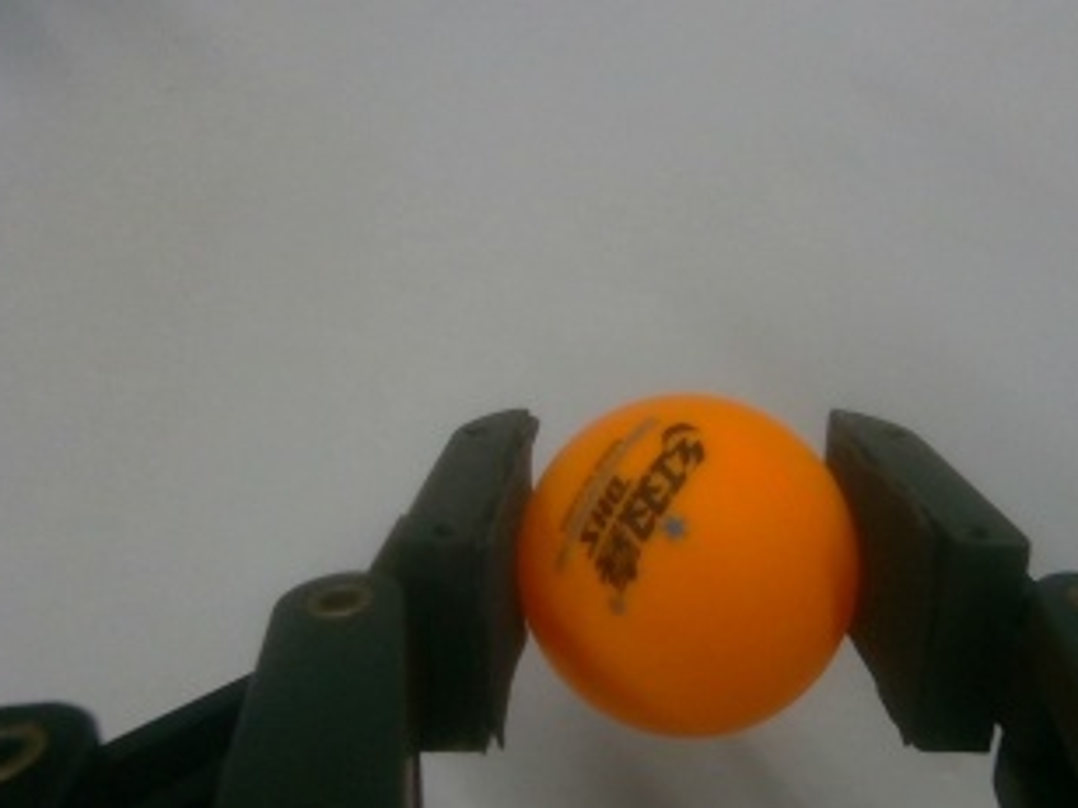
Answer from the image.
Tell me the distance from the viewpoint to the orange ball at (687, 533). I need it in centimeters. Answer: Approximately 7.5 centimeters
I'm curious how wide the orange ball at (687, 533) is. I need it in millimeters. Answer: Approximately 36 millimeters
